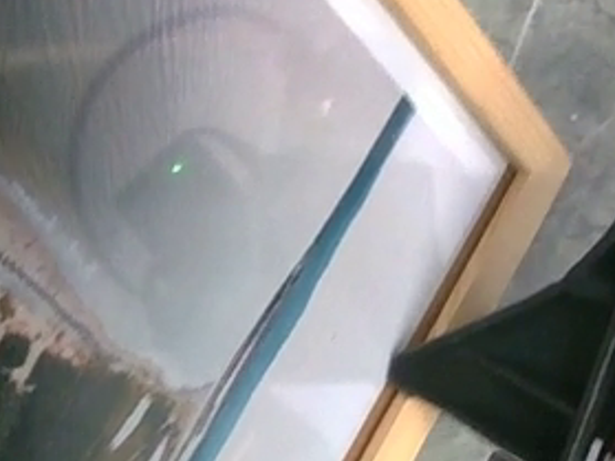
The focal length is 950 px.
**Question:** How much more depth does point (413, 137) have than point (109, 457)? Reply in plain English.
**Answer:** Looks like 6.9cm.

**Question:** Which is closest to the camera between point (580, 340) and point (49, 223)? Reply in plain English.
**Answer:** Point (49, 223).

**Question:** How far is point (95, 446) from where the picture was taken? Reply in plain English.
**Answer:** 28.8cm.

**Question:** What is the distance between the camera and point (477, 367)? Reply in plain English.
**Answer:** Maybe 33.7cm.

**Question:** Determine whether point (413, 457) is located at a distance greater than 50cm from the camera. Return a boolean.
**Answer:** false

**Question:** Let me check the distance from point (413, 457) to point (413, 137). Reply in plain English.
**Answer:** Just about 12.4cm.

